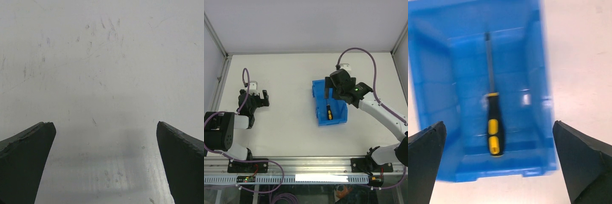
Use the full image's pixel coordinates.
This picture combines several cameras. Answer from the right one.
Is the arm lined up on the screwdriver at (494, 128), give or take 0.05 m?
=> No.
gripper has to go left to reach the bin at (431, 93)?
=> Yes.
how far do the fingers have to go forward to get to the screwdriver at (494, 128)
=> ~7.4 cm.
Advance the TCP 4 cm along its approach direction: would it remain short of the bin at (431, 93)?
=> Yes.
